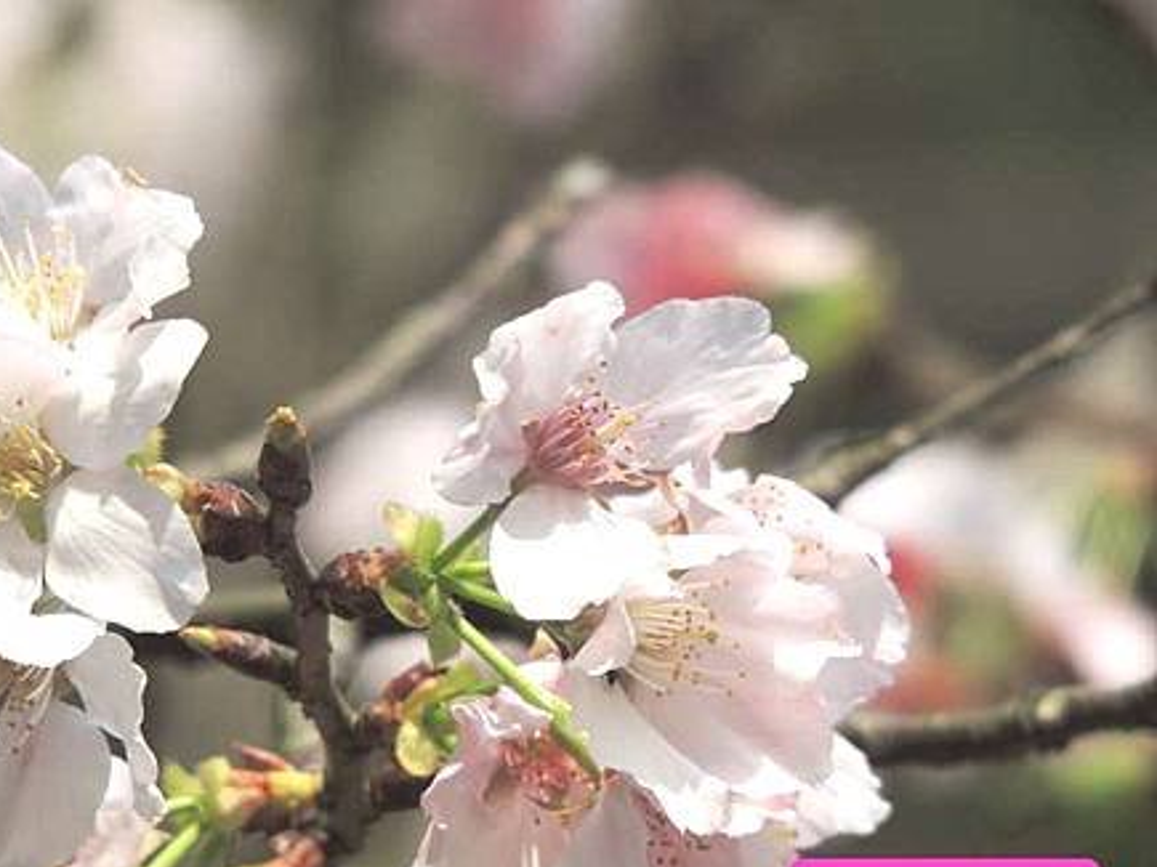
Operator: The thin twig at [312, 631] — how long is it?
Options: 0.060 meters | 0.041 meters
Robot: 0.041 meters
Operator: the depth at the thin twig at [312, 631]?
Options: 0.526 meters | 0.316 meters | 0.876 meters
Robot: 0.316 meters
